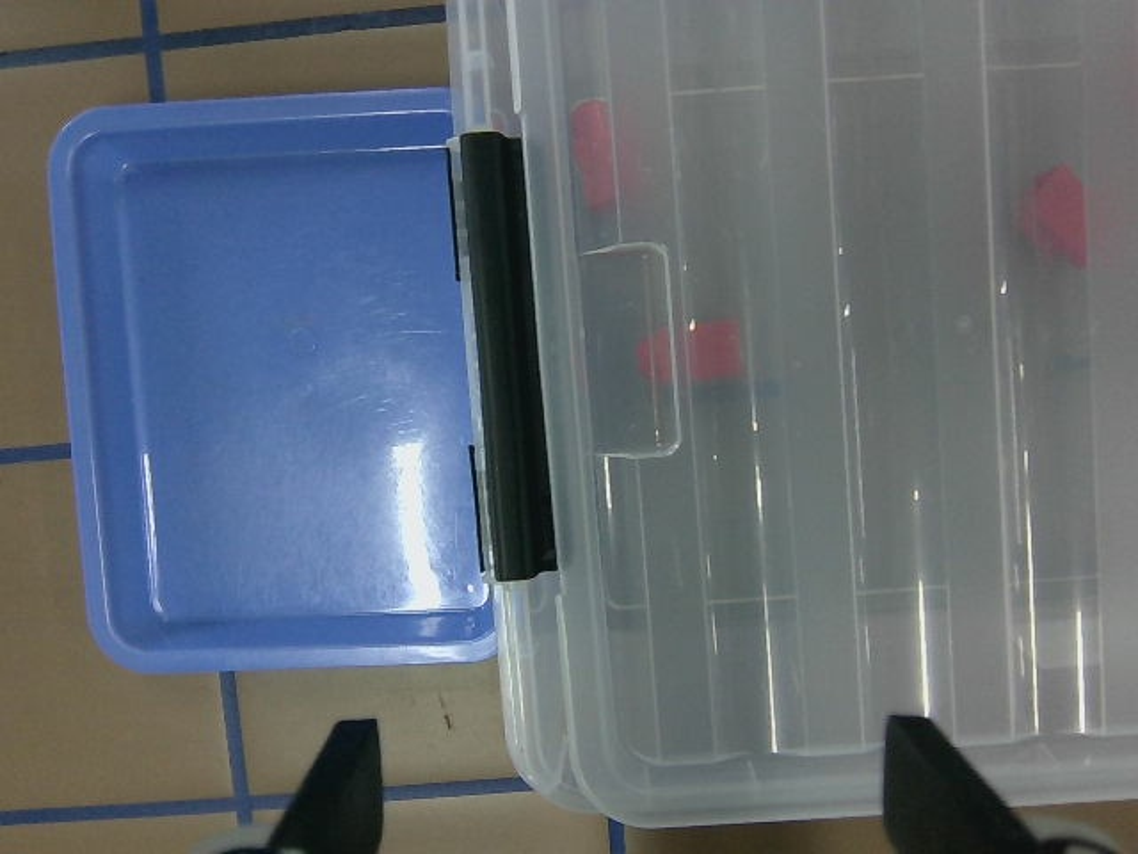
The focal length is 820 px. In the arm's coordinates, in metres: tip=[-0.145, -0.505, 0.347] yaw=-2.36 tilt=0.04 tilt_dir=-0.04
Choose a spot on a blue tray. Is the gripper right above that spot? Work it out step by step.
Blue tray: pixel (262, 303)
Where the gripper would land: (609, 480)
Error right in the picture ≈ -0.210 m
Error up in the picture ≈ 0.112 m
Picture right, in the arm's axes = (cos(yaw), sin(yaw)) = (cos(-2.36), sin(-2.36)) = (-0.710, -0.704)
Picture up, in the arm's axes = (-sin(yaw), cos(yaw)) = (0.704, -0.710)
Move = error right * picture right + error up * picture up = -0.210 * (-0.710, -0.704) + 0.112 * (0.704, -0.710) = (0.228, 0.068) m
New position = tip + move = (-0.145, -0.505) + (0.228, 0.068) = (0.083, -0.437) m
Length of the move = sqrt(0.228^2 + 0.068^2) = 0.238 m
Lined up (within 0.02 m)? 0.238 >= 0.02, so no
